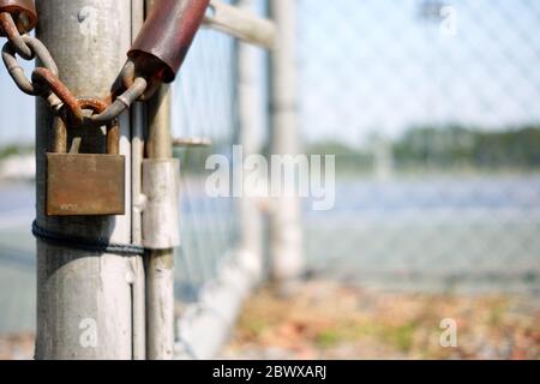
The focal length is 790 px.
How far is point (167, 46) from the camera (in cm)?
51.2
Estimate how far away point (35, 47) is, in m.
0.51
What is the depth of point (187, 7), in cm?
52.3
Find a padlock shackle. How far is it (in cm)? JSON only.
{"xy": [96, 109], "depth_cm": 51.3}
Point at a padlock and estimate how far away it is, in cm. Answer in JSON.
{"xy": [85, 174], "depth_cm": 50.3}
